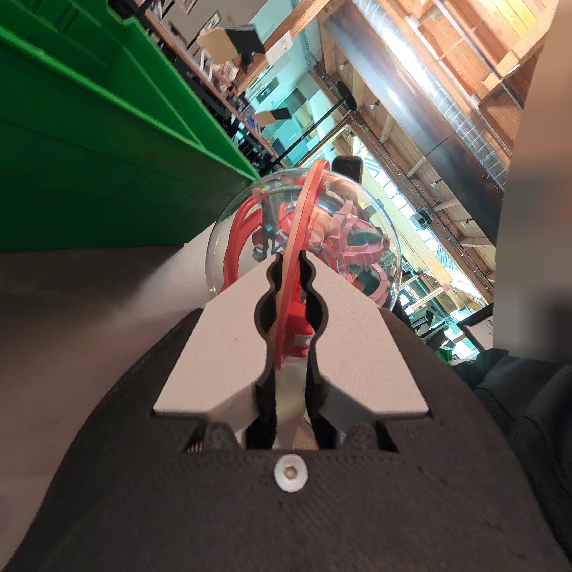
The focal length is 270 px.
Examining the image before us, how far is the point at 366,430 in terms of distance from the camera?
0.059 metres

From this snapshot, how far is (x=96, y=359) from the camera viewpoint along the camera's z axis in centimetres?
14.1

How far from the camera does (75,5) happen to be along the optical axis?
0.228 m

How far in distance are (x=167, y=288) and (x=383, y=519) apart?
0.211 metres

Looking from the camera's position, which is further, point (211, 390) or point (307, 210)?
point (307, 210)

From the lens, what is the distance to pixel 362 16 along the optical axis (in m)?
3.798

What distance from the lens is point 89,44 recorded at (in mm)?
255

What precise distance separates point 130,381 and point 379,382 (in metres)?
0.064

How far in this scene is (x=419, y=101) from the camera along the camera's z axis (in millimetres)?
3696

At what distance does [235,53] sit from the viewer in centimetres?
233.6

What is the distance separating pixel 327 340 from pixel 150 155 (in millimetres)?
119

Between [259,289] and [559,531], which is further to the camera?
[559,531]

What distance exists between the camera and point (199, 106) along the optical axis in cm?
26.9

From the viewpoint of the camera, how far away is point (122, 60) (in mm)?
272

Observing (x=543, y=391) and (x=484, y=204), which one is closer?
(x=543, y=391)

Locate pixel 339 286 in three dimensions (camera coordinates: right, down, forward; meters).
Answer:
(0.021, 0.000, 0.106)

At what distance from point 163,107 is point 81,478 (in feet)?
1.036

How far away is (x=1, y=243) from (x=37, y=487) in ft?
0.348

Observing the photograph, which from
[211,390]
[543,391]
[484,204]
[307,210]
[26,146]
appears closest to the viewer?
[211,390]

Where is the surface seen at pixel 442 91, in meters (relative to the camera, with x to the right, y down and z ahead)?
(1.885, -2.317, 3.204)

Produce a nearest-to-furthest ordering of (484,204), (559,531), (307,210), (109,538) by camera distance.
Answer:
(109,538), (307,210), (559,531), (484,204)

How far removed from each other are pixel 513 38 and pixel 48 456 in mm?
4647

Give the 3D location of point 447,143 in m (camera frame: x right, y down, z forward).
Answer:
(2.249, -1.965, 3.720)
